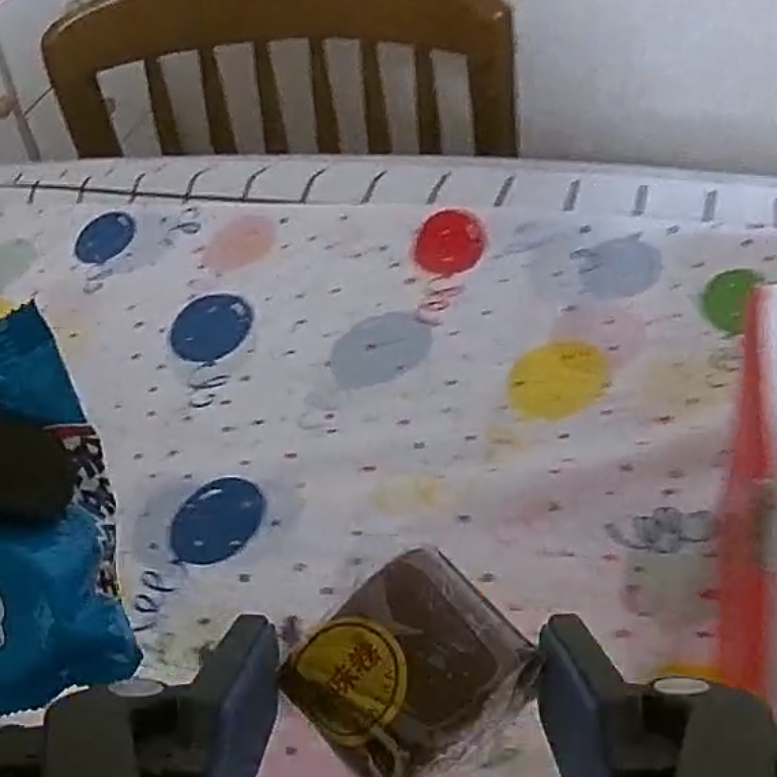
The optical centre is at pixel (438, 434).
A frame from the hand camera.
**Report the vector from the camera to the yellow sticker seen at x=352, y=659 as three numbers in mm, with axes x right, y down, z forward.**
[-7, 35, 135]

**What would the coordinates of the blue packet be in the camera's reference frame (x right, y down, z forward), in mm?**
[-76, 41, 189]

